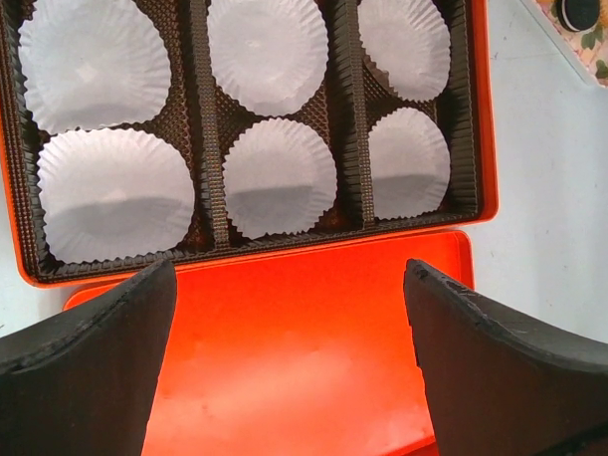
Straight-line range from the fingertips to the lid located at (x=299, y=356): 8.0 inches.
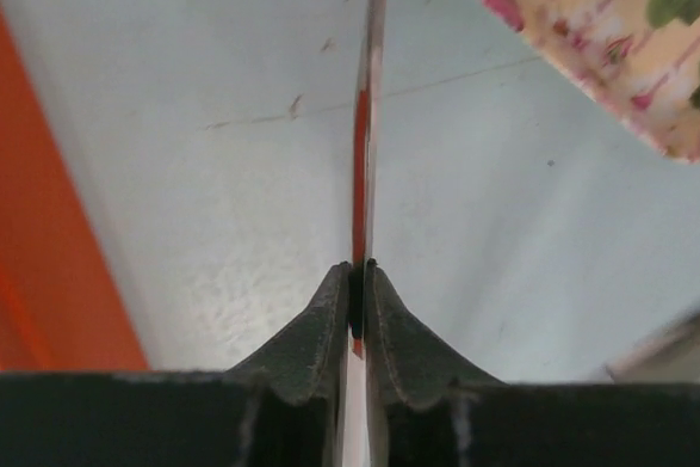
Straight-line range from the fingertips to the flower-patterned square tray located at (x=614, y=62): 4.2 inches.
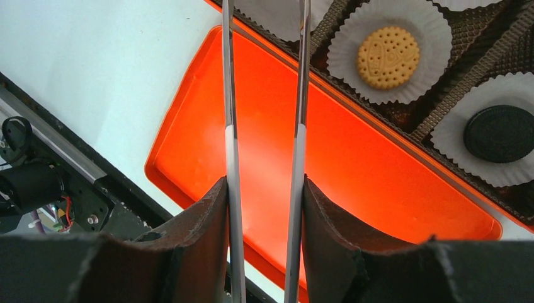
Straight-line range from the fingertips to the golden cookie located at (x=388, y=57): 6.0 inches.
